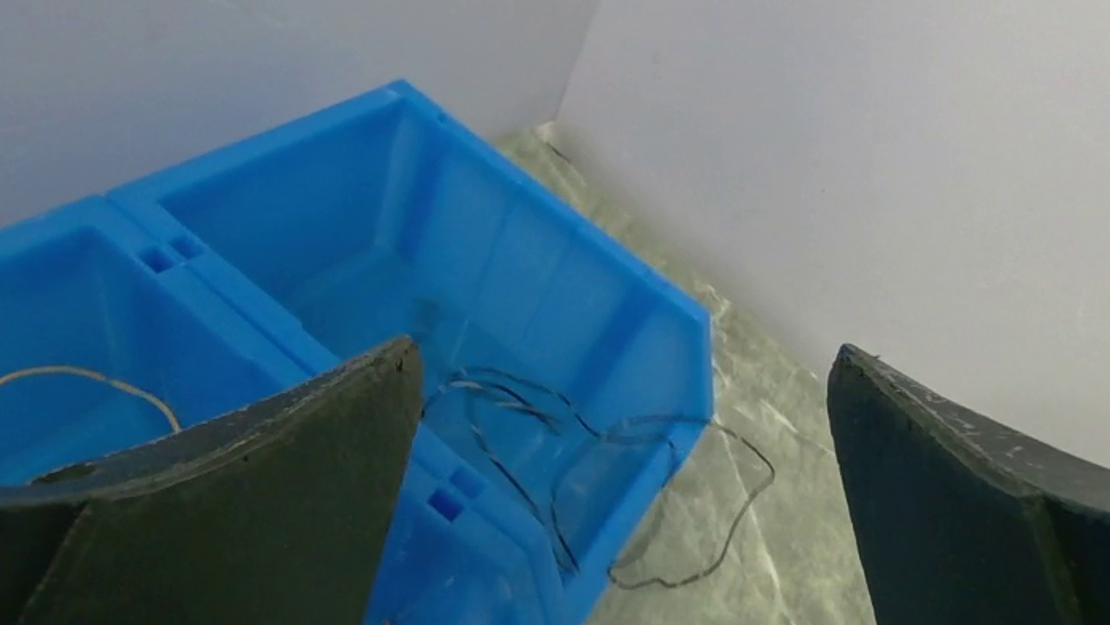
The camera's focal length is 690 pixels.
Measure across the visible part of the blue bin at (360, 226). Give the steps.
Physical size ~ 24.4 cm
Opposite edges: (318, 112), (606, 571)
Size in pixels = sqrt((606 - 318)**2 + (571 - 112)**2) = 542 px
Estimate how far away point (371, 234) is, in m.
0.40
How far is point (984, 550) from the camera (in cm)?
7.8
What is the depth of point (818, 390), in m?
0.51
